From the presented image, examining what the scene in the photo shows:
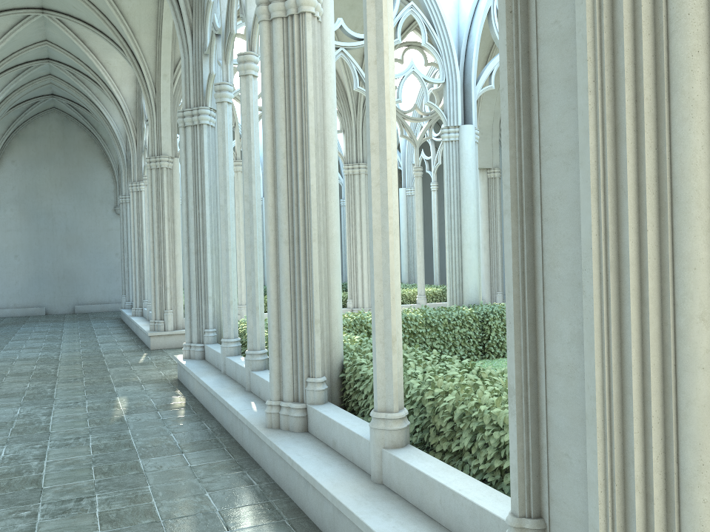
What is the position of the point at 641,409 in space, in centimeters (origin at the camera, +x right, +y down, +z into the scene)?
(88, 44, 202)

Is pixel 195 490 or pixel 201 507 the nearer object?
pixel 201 507

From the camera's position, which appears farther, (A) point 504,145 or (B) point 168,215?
(B) point 168,215

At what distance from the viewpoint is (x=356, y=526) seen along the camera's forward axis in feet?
12.3

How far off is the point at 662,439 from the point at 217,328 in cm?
838

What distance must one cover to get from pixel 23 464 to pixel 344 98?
38.5 ft

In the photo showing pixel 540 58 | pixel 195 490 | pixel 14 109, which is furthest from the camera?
pixel 14 109

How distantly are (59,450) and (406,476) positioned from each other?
13.4 feet

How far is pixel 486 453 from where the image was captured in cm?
375

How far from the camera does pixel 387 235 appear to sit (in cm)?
412

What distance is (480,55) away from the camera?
1638 centimetres

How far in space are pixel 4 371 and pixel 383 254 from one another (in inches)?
386

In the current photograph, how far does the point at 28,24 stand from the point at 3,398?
10.4m

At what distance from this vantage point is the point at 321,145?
558 cm

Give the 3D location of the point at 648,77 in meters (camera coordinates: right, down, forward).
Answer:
(0.90, -0.58, 2.00)

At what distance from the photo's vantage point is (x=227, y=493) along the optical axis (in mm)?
5071

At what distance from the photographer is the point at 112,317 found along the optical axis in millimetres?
22795

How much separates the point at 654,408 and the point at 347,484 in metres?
2.53

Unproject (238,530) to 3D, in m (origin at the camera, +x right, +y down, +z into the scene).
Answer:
(-0.77, 1.75, 4.35)

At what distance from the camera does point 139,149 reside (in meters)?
18.2

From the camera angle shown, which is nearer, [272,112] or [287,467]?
[287,467]

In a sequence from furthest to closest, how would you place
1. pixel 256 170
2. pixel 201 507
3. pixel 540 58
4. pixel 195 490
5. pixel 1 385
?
1. pixel 1 385
2. pixel 256 170
3. pixel 195 490
4. pixel 201 507
5. pixel 540 58

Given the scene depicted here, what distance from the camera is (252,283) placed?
7.20 meters
